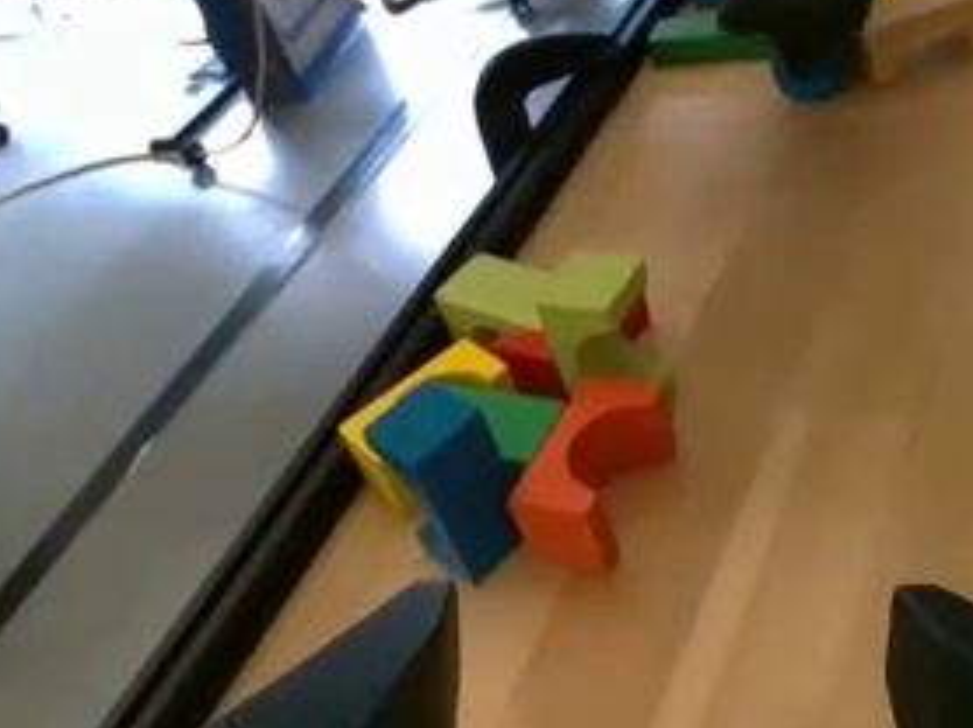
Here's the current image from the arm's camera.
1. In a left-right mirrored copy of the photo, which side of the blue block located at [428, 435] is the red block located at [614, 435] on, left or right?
Left.
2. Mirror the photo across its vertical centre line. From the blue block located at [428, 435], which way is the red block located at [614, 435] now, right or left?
Left.
